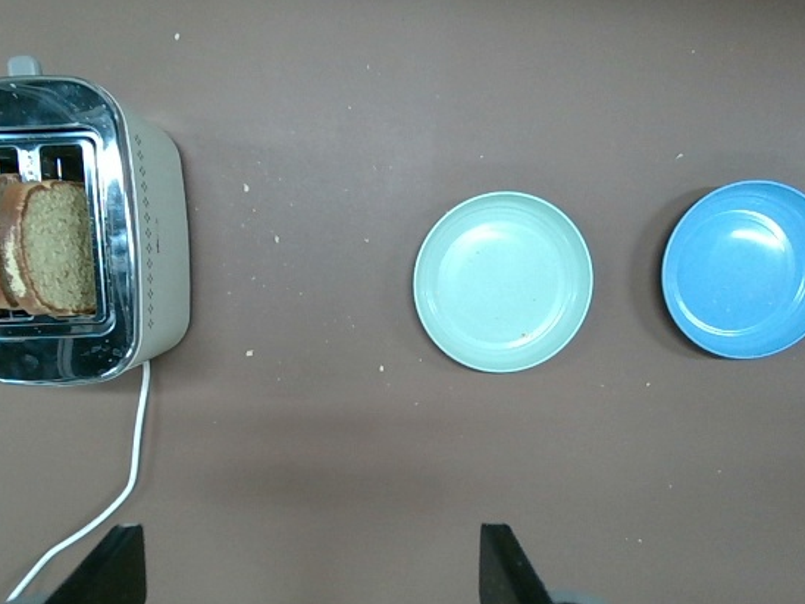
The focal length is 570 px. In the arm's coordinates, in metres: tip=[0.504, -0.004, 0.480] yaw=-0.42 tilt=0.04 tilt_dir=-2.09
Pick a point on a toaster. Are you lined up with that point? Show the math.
Toaster: at (33, 124)
Going straight down, the gripper lands at: (342, 320)
Offset right in the image: about -0.237 m
Offset up in the image: about 0.184 m
Image right, in the arm's axes = (cos(yaw), sin(yaw)) = (cos(-0.42), sin(-0.42)) = (0.913, -0.408)
Image up, in the arm's axes = (-sin(yaw), cos(yaw)) = (0.408, 0.913)
Move = offset right * image right + offset up * image up = -0.237 * (0.913, -0.408) + 0.184 * (0.408, 0.913) = (-0.141, 0.265) m
Goal = tip + move = (0.504, -0.004) + (-0.141, 0.265) = (0.363, 0.261) m
Distance to move = sqrt((-0.141)^2 + 0.265^2) = 0.300 m
Lined up (within 0.02 m)? 0.300 >= 0.02, so no
